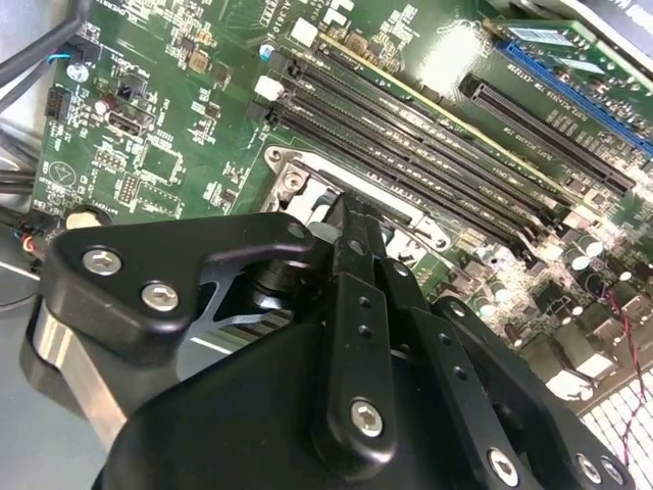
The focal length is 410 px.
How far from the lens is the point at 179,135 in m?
0.18

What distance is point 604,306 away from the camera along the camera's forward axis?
217mm

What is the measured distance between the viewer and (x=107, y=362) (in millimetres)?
65

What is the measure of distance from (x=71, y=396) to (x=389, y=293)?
7.5 cm

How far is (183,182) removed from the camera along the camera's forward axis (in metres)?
0.19

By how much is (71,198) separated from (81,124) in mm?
40

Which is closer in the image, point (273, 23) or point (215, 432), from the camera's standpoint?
point (215, 432)

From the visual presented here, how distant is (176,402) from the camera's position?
0.192 ft

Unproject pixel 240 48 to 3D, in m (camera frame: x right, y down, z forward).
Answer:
(-0.034, -0.078, 0.162)

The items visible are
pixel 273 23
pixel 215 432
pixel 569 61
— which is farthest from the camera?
pixel 273 23

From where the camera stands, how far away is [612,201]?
0.19m

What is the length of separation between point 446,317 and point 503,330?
147 millimetres

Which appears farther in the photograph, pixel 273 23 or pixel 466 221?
pixel 466 221

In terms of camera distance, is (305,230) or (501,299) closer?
(305,230)

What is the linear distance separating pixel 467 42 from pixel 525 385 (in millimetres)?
131

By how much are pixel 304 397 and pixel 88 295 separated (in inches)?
1.54

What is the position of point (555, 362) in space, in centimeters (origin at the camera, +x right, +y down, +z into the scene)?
(12.7, 6.6, 22.1)

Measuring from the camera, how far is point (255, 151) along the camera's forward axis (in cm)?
18.4

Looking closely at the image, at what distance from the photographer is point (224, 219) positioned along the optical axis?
10.0 cm

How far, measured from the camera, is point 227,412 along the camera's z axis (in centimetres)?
6.1

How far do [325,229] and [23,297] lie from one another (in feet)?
0.56

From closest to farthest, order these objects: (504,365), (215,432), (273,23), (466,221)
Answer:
(215,432) < (504,365) < (273,23) < (466,221)

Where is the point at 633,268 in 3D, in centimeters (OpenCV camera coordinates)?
(16.3, 1.4, 21.2)
